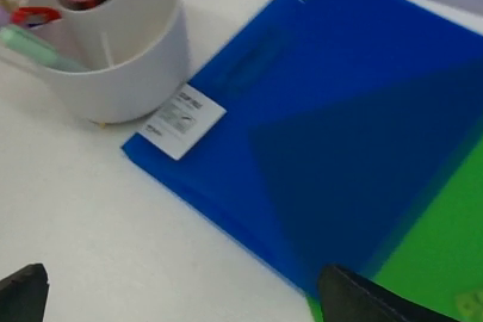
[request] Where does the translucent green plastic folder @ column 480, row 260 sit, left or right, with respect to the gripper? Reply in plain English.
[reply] Horizontally, the translucent green plastic folder @ column 480, row 260 is offset from the gripper to the right.
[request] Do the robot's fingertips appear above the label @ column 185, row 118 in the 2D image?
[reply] No.
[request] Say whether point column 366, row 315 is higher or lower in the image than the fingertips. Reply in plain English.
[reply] In the image, point column 366, row 315 appears lower than the fingertips.
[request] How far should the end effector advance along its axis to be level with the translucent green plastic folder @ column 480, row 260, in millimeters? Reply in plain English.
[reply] In the pointing direction, the distance still to close between the jaws and the translucent green plastic folder @ column 480, row 260 is 126 mm.
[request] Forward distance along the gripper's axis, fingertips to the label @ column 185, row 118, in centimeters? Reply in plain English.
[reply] The along-axis distance from the fingertips to the label @ column 185, row 118 works out to 27.8 cm.
